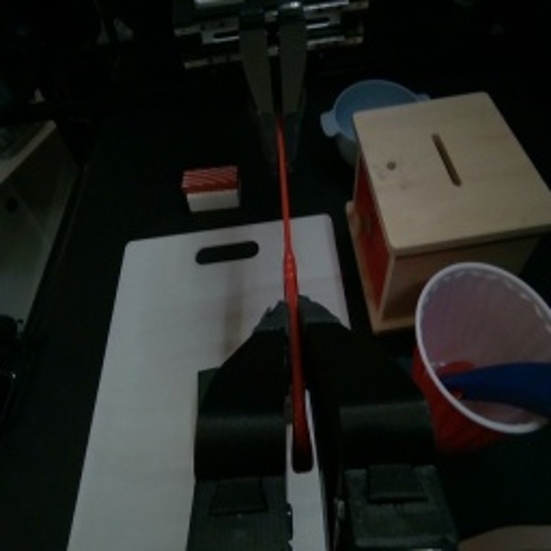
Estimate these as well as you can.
d_depth(the spot at pixel (x=130, y=476), the spot at pixel (x=233, y=373)) (inches): 8.1
estimated depth of the spot at pixel (x=509, y=110) (inches): 19.5
the spot at pixel (x=298, y=278) distance from lens (inches): 14.8
